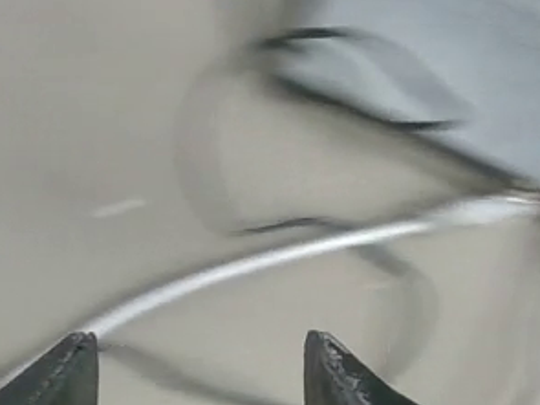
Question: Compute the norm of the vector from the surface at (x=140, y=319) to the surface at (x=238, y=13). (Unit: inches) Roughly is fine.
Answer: I'd say 5 inches.

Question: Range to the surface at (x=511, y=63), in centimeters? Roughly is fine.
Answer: About 26 centimeters from the camera.

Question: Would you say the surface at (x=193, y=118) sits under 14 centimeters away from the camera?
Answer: No.

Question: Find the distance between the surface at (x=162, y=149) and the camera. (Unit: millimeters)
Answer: 262 millimeters, roughly.

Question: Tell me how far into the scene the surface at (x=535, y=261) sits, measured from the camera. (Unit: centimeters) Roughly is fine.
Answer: About 29 centimeters.

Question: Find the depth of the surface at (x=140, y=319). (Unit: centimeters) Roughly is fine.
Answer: 26 centimeters, roughly.

